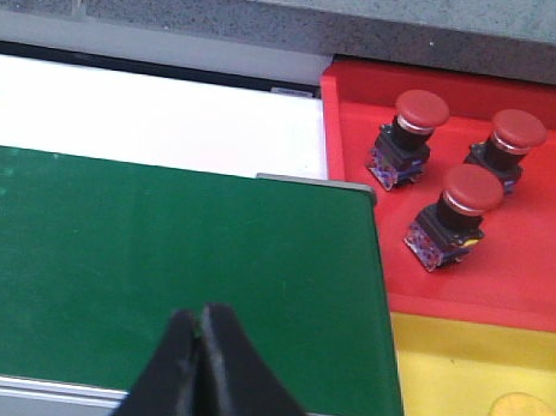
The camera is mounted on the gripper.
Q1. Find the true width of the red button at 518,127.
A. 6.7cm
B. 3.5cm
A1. B.

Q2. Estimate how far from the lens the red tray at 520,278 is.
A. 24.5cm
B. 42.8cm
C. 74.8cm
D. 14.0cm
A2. B.

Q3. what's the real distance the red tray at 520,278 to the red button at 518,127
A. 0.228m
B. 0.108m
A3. B.

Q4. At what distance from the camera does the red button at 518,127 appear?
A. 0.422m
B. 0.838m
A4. A.

